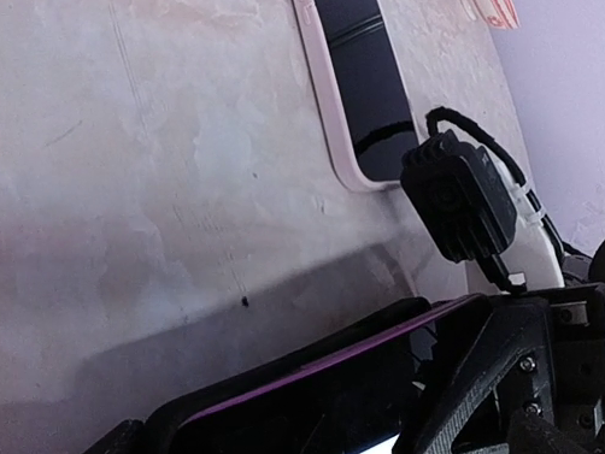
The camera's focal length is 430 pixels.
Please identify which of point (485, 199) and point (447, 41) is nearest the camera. Point (485, 199)
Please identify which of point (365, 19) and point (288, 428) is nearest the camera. Point (288, 428)
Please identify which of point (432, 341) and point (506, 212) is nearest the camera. Point (432, 341)
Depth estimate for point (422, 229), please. Around 9.6 inches
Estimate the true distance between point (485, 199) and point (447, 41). Around 11.8 inches
